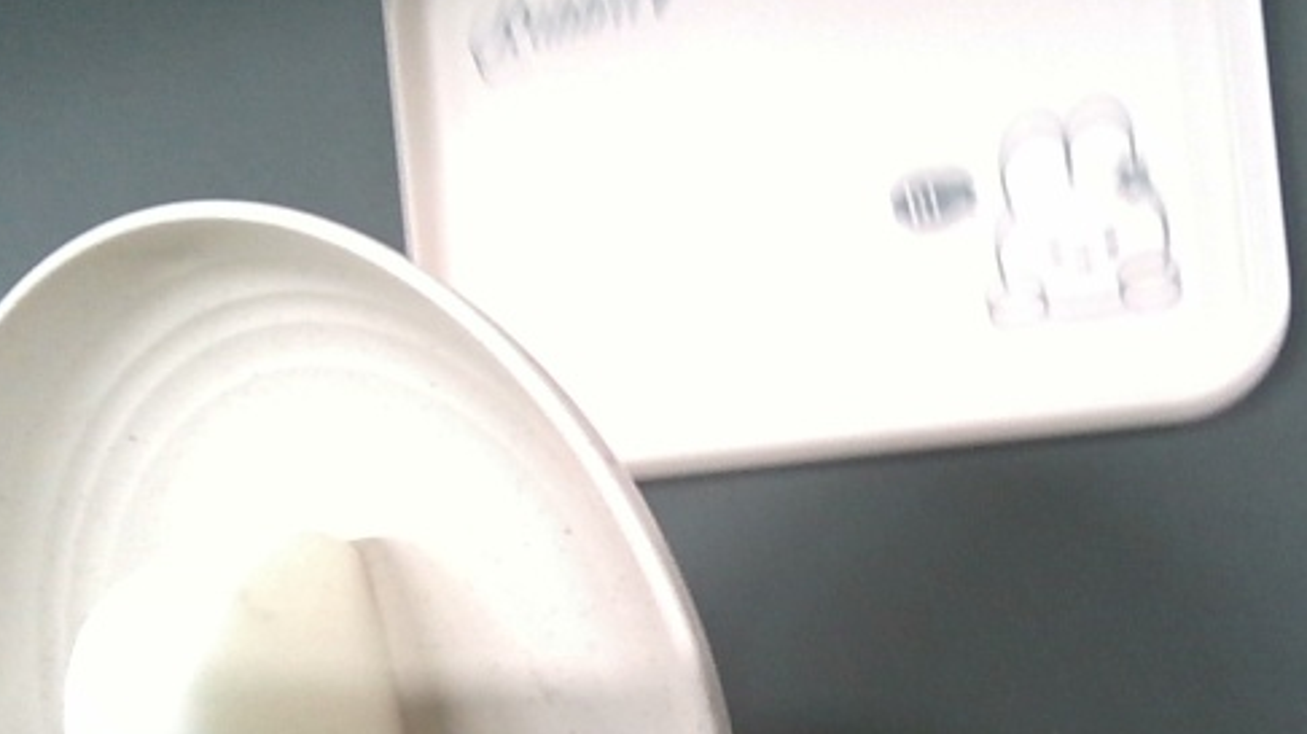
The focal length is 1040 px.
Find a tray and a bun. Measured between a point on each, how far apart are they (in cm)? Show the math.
Tray: pixel (829, 130), depth: about 35.3 cm
Bun: pixel (232, 721), depth: about 19.5 cm
Gap across the image: about 20.4 cm
Depth gap = 35.3 - 19.5 = 15.8 cm
Distance = sqrt(gap across the image^2 + depth gap^2) = sqrt(20.4^2 + 15.8^2) = 25.8 cm
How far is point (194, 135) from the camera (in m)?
0.445
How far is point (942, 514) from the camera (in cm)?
34.9
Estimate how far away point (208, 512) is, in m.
0.226
